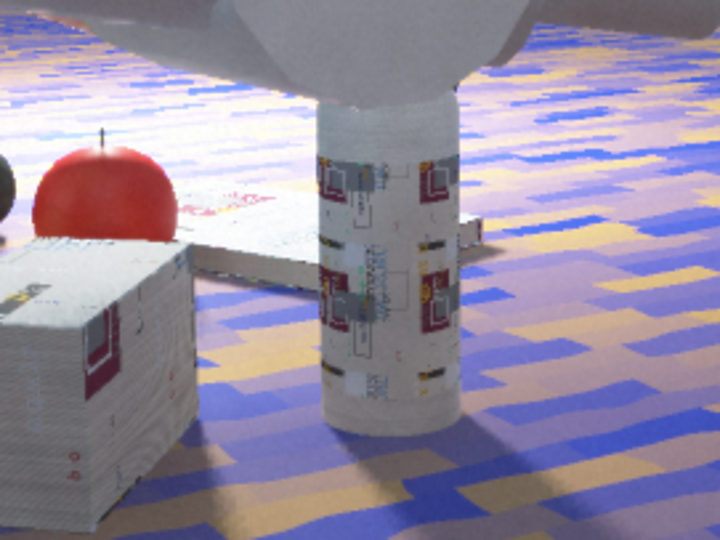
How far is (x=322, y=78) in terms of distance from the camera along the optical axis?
445mm

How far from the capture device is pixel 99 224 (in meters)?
0.87

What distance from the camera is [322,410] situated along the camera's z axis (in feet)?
2.28

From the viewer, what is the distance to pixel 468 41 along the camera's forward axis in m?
0.47

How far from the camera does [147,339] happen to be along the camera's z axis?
629 mm
